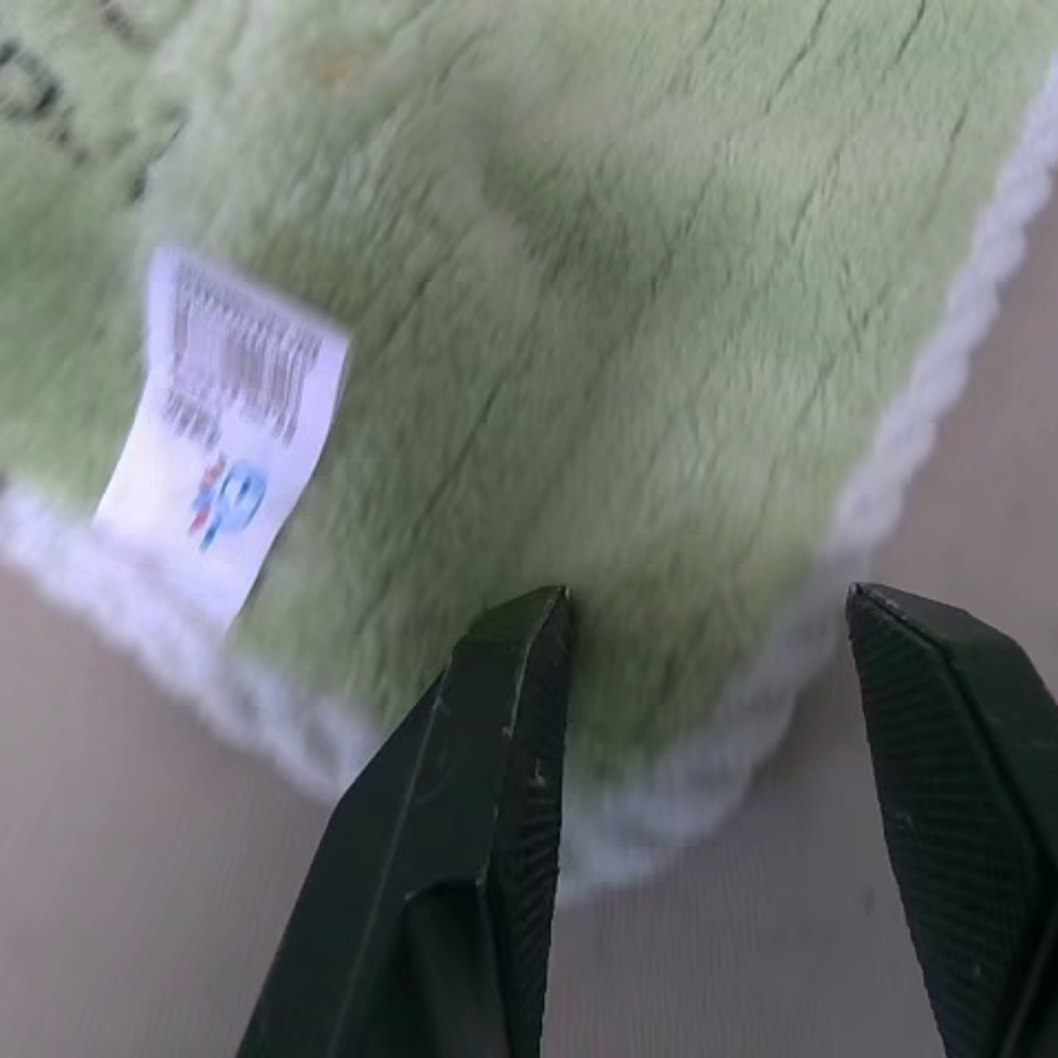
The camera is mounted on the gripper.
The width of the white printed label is 2.0 centimeters.
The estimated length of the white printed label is 3.4 centimeters.
